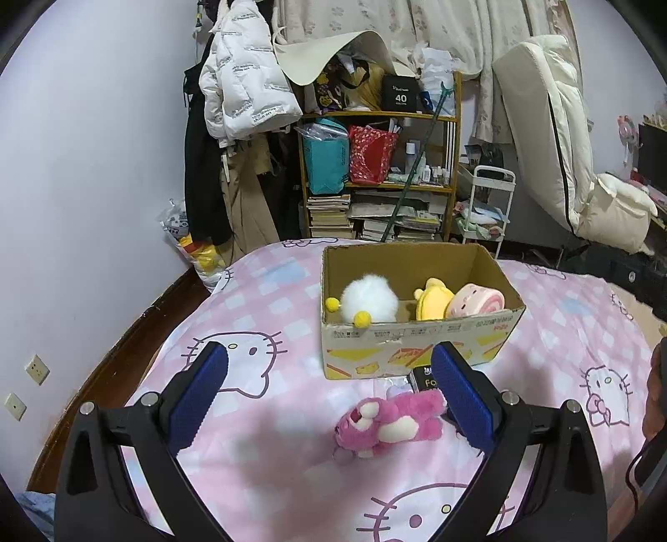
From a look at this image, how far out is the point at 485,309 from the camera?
27.0 cm

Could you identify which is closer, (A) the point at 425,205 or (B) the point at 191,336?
(B) the point at 191,336

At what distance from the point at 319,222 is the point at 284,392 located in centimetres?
97.5

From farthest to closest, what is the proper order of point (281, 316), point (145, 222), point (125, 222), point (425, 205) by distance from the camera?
point (425, 205) → point (145, 222) → point (125, 222) → point (281, 316)

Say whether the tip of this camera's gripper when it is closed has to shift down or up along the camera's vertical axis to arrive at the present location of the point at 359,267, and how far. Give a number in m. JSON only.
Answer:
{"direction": "up", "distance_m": 0.041}

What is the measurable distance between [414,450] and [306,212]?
1081 mm

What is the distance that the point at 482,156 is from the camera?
0.797 metres

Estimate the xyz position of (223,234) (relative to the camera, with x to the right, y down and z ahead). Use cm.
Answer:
(-46.7, -16.5, 105.6)

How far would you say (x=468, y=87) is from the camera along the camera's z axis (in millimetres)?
902

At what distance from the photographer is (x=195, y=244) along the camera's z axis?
3.346 ft

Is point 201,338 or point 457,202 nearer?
point 201,338

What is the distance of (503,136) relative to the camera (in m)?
0.922

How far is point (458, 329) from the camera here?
9.72 inches

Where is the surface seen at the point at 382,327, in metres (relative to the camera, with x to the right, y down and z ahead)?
(0.049, 0.052, 0.236)

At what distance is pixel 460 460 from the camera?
0.199 m

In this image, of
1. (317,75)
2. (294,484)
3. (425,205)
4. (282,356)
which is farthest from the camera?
(425,205)

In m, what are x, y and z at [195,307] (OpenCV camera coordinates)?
(-0.712, 0.192, 1.220)

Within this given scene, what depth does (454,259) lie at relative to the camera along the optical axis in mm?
364

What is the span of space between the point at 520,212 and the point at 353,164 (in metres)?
1.044

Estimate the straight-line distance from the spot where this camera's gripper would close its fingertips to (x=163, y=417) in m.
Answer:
0.090

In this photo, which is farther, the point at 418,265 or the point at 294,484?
the point at 418,265

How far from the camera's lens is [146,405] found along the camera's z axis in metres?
0.058

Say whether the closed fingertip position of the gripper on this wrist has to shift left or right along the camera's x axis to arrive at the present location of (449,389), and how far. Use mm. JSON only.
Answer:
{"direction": "right", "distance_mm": 48}

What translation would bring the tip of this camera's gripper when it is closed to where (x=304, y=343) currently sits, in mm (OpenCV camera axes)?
(-36, 68, 225)

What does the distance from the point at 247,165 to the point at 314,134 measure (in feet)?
1.042

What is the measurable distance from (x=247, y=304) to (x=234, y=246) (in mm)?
763
